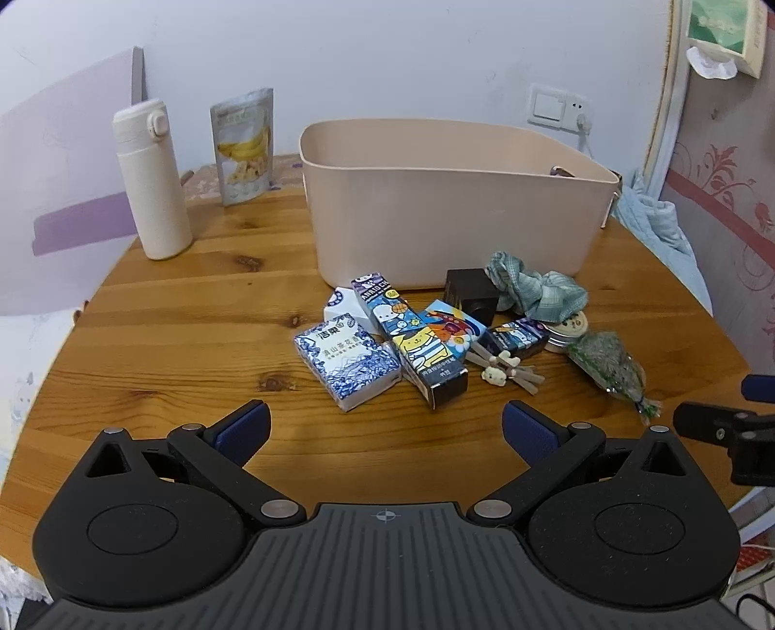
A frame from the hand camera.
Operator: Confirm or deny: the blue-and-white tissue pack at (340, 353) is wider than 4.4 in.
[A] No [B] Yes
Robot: A
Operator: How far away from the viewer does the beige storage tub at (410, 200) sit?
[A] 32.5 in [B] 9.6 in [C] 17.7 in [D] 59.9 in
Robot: B
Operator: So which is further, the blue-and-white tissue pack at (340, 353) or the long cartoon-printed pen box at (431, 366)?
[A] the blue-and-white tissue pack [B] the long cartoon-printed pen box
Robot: A
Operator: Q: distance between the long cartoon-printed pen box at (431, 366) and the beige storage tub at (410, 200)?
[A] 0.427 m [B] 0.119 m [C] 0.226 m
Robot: B
